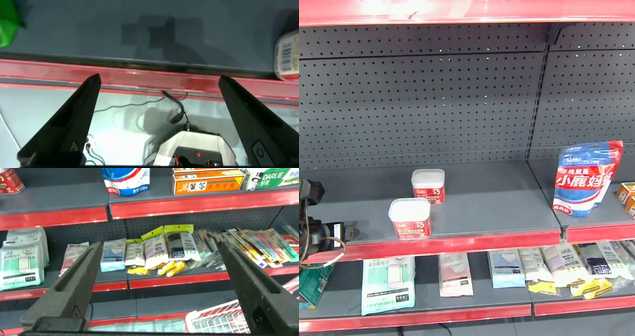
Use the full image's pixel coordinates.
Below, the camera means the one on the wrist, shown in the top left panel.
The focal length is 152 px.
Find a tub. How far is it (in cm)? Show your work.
Pixel: (285, 55)
Edges: (286, 34), (286, 80)
Size in the image = 80 - 34 = 46 px
Physical size ≈ 4.9 cm
Distance = focal length · physical size / size in the image = 152 · 4.9 / 46 = 16.2 cm
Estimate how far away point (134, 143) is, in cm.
109.6
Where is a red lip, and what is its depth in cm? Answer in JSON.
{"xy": [154, 76], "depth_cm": 17.8}
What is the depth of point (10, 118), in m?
1.054
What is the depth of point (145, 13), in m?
0.173
